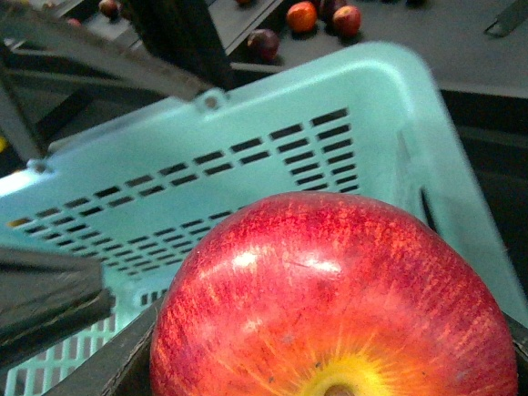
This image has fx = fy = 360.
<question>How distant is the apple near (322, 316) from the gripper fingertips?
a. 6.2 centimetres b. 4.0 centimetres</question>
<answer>b</answer>
